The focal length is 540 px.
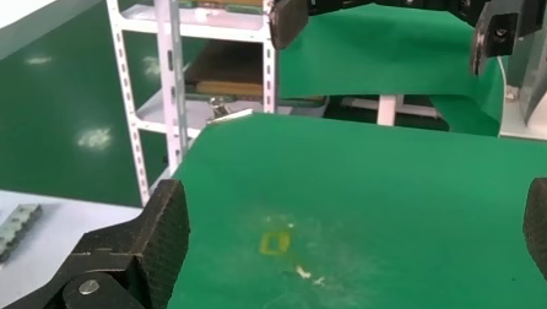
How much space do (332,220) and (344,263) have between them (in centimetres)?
6.7

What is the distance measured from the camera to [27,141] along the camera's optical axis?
223.8 centimetres

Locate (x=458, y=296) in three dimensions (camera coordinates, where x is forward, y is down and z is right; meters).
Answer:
(0.512, 0.140, 0.183)

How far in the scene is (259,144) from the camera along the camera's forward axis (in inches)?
28.87

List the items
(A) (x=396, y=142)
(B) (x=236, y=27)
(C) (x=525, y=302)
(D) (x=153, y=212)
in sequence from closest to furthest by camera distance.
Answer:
(D) (x=153, y=212) < (C) (x=525, y=302) < (A) (x=396, y=142) < (B) (x=236, y=27)

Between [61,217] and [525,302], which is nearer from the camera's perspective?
[525,302]

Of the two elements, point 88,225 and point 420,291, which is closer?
point 420,291

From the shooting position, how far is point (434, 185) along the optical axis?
0.663 meters

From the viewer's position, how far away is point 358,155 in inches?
28.23

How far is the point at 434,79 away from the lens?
1.478m

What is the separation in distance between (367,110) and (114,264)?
2297 millimetres

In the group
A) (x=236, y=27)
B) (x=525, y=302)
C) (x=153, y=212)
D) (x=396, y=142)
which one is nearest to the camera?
(x=153, y=212)

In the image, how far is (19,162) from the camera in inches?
83.51

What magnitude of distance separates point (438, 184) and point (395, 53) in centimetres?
86.6

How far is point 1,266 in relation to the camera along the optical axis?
2.264 ft

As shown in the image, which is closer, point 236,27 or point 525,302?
point 525,302

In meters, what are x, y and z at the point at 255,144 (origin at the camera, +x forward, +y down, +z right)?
(0.733, -0.014, -0.022)

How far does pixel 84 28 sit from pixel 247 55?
70.24 inches

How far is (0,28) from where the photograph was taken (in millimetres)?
377

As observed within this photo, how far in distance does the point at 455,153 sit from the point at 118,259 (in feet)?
2.200

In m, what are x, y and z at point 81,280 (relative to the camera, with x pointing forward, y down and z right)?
(0.113, 0.026, -0.039)

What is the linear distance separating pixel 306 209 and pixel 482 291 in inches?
8.36

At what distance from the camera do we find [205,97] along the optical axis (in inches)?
67.36
